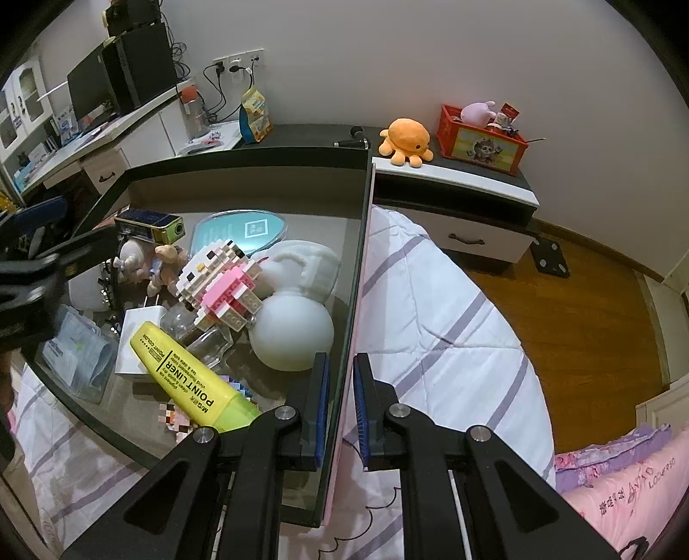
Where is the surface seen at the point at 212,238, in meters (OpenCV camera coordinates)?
(-0.085, -0.038, 0.161)

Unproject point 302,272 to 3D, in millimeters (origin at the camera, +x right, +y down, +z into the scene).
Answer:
(-18, -11, 129)

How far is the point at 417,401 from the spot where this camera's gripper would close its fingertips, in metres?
0.051

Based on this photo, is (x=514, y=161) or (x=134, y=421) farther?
(x=514, y=161)

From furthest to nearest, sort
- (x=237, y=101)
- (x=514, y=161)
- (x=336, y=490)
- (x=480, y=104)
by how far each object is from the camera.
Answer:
(x=237, y=101) > (x=514, y=161) > (x=480, y=104) > (x=336, y=490)

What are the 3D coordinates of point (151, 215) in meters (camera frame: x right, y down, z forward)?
(-0.138, -0.059, 0.154)

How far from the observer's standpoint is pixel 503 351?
15.1 centimetres

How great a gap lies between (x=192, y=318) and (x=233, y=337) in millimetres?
29

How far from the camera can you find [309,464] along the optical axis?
2.49 inches

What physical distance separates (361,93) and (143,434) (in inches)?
45.42

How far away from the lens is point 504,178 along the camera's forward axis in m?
0.766

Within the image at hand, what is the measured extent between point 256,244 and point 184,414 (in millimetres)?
108

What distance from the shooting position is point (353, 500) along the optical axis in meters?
0.112

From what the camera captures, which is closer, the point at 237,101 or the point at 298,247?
the point at 298,247

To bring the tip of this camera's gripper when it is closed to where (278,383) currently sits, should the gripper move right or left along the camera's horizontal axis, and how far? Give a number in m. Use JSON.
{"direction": "left", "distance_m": 0.035}

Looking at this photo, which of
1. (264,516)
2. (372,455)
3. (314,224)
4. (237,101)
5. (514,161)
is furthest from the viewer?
(237,101)

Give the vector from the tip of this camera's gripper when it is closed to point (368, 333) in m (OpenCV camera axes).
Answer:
(0.017, -0.014, 0.032)

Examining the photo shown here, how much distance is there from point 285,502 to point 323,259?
0.134m

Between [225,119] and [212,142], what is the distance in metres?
0.270

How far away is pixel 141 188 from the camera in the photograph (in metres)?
0.217

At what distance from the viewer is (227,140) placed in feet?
2.755

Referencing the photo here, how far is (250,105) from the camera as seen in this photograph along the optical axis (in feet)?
2.539

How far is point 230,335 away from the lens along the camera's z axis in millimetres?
148

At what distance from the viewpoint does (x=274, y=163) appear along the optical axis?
197mm

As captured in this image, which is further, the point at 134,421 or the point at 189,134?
the point at 189,134

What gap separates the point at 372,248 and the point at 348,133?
36.25 inches

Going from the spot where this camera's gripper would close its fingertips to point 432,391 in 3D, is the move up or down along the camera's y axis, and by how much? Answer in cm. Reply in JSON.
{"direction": "down", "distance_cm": 1.9}
